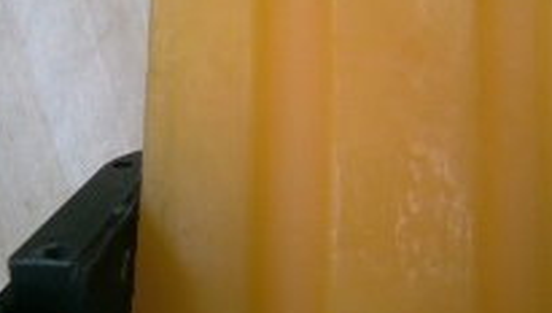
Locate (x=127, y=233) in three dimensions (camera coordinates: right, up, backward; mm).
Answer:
(-18, -10, -76)

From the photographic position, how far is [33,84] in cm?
16.7

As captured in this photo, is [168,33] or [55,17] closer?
[168,33]

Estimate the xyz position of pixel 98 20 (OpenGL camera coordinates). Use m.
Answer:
(-0.050, 0.038, -0.168)

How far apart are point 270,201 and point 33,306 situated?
0.096ft

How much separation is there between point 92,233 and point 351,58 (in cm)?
3.8

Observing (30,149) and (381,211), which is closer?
(381,211)

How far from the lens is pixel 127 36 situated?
16.7 cm

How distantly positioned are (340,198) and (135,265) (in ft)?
0.09

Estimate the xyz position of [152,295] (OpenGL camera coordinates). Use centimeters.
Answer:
(-1.6, -1.8, -7.6)

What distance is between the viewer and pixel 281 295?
7.4cm

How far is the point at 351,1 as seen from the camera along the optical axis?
0.07 m

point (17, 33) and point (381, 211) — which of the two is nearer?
point (381, 211)

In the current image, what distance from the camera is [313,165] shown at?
0.07 metres

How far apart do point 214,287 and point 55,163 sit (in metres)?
0.10

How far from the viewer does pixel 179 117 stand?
0.08 meters

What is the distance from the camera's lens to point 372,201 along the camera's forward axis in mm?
72

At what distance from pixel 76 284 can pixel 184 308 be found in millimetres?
15

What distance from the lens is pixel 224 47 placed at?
77 mm

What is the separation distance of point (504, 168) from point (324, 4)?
32 mm

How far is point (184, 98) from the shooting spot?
77mm
